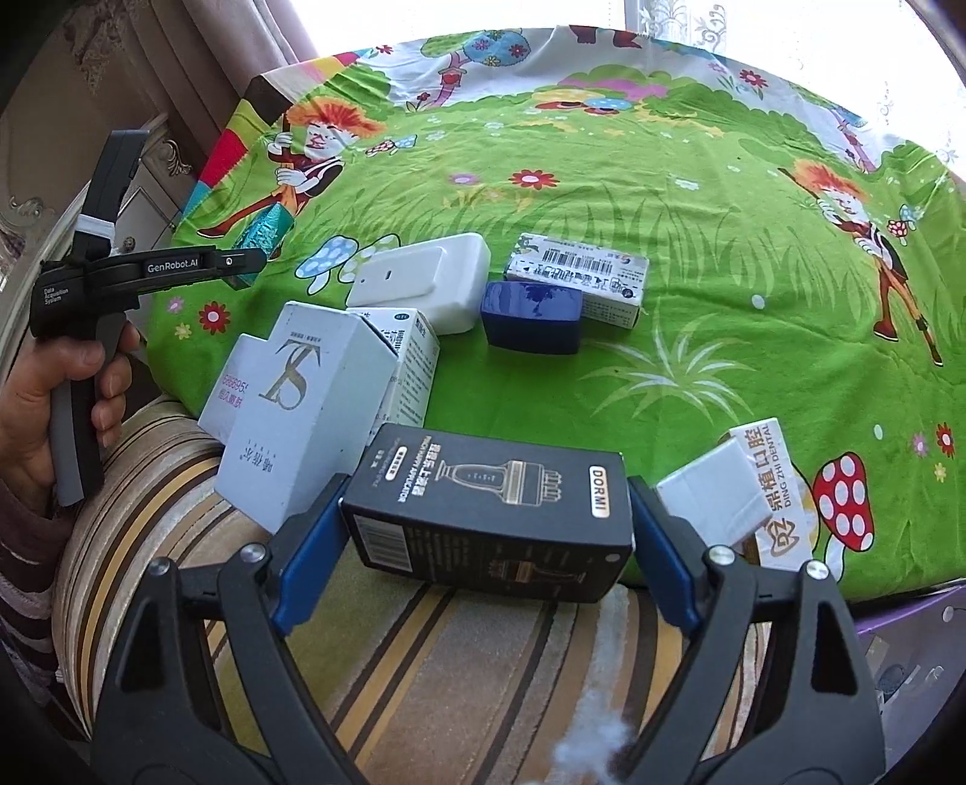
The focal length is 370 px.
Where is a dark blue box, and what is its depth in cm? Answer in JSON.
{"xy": [532, 317], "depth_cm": 17.2}
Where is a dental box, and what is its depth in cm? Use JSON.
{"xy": [773, 483], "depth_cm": 12.4}
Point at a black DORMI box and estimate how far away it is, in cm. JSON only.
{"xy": [489, 514], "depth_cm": 9.3}
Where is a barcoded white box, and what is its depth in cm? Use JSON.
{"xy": [580, 272], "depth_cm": 18.2}
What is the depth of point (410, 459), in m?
0.109
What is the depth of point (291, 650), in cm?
8.5
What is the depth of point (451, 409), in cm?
18.8
